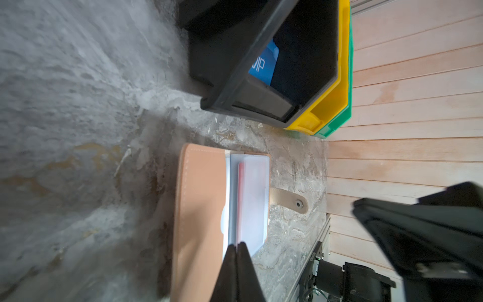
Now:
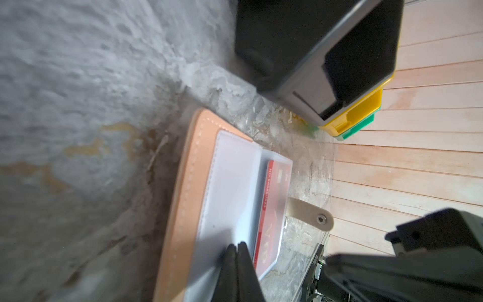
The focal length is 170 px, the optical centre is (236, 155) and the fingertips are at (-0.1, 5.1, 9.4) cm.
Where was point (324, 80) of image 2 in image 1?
[266, 91]
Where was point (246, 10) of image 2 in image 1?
[197, 42]
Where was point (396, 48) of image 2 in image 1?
[336, 54]
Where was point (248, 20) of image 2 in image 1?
[198, 49]
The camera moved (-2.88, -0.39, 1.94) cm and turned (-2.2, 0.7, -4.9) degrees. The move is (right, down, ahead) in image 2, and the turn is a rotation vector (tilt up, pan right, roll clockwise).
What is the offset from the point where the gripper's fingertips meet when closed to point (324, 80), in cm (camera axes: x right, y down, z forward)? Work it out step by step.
In image 1: (266, 91)
Lens distortion: small
Corrected for the turn = (266, 91) rotated by (2.2, -0.7, 4.9) degrees = (270, 86)
Shift in x = 270 - 324 = -54 px
Pixels from centre = 270 - 236 = 34 px
Depth = (focal length × move right - pixels from centre × move ahead) / shift = (170 × (-2.88) - 34 × 1.94) / (-54) = (-489.6 - 65.96) / (-54) = -555.56 / (-54) = 10.3 cm
Right of the camera ≈ 5.4 cm
Down from the camera ≈ -4.3 cm
From the fingertips = (right, down, depth) - fingertips = (5.4, -4.3, 10.3) - (-0.1, 5.1, 9.4) = (5.5, -9.4, 0.9) cm
Would closing now pinch that exact spot? no
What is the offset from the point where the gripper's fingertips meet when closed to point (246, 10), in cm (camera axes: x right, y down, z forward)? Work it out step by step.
In image 1: (197, 42)
Lens distortion: small
Corrected for the turn = (197, 42) rotated by (2.2, -0.7, 4.9) degrees = (204, 29)
Shift in x = 204 - 246 = -42 px
Pixels from centre = 204 - 236 = -32 px
Depth = (focal length × move right - pixels from centre × move ahead) / shift = (170 × (-2.88) - (-32) × 1.94) / (-42) = (-489.6 - (-62.08)) / (-42) = -427.52 / (-42) = 10.2 cm
Right of the camera ≈ 0.7 cm
Down from the camera ≈ -8.2 cm
From the fingertips = (right, down, depth) - fingertips = (0.7, -8.2, 10.2) - (-0.1, 5.1, 9.4) = (0.8, -13.3, 0.8) cm
Would closing now pinch that exact spot? no
